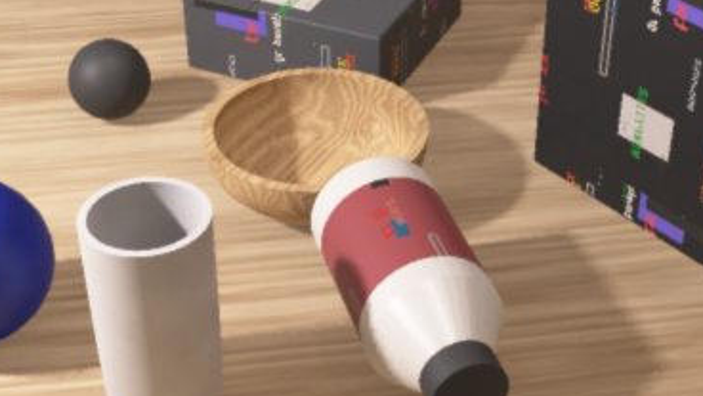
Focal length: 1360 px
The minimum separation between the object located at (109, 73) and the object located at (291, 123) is 51 millimeters.
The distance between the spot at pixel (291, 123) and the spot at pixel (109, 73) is 89 millimeters.
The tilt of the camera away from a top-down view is 54°.
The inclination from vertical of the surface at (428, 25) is 0°.
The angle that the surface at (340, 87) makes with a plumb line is 7°.
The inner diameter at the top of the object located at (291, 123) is 92 millimeters.
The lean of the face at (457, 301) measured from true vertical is 56°.
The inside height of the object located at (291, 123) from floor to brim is 30 millimeters.
